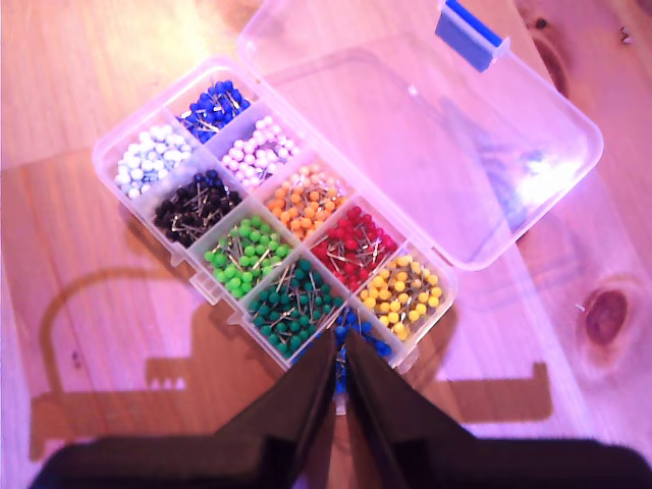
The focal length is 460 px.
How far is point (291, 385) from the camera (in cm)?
9.6
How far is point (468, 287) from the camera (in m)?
0.178
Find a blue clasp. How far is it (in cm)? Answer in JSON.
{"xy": [469, 31], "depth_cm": 16.2}
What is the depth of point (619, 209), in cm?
19.0
